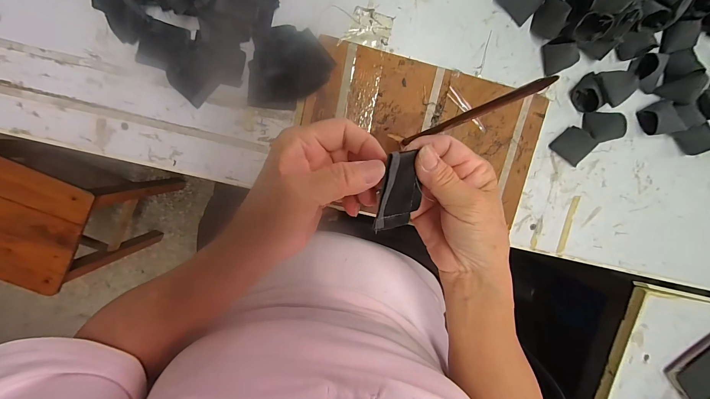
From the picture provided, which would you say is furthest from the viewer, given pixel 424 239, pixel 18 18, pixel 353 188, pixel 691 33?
pixel 691 33

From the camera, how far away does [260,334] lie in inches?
9.09

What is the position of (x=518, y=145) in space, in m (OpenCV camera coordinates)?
(0.194, -0.064, 0.356)

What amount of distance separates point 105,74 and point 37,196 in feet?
1.669

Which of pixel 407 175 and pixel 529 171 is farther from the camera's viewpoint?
pixel 529 171

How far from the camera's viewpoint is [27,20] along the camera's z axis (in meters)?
0.313

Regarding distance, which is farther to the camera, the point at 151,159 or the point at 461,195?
the point at 151,159

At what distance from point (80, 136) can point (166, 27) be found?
0.499ft

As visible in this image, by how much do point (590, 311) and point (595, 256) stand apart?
17.2 cm

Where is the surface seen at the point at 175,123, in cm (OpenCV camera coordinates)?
(-19.9, -8.5, 33.4)

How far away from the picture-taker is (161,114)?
0.332 metres

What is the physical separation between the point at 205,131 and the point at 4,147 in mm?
783

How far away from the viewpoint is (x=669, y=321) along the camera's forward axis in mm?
408

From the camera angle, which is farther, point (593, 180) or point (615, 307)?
point (615, 307)

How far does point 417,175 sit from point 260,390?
6.65 inches

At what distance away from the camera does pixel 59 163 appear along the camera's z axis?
83.8 cm

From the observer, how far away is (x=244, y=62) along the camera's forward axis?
329 millimetres

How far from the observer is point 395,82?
1.100 feet

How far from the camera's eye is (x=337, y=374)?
0.205 m

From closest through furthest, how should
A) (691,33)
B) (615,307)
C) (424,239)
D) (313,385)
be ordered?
(313,385) < (424,239) < (691,33) < (615,307)

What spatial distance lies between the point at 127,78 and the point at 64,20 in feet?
0.257

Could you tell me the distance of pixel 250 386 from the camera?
0.182 m

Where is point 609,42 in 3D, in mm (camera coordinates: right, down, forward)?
(288, -178, 340)
